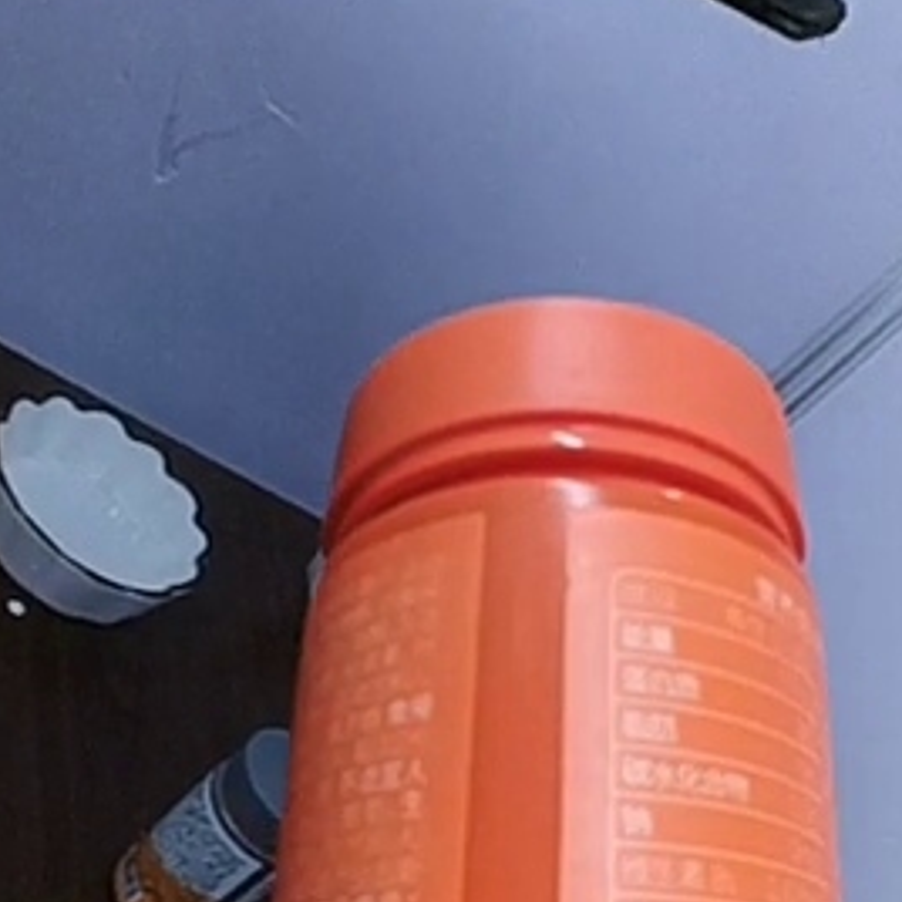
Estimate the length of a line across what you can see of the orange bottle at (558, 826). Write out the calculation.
Real size ≈ 4.6 cm
Endpoints: (287, 826), (833, 826)
Apparent size = 833 - 287 = 546 px
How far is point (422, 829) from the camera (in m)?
0.081
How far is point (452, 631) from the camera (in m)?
0.089
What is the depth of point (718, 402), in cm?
10.5
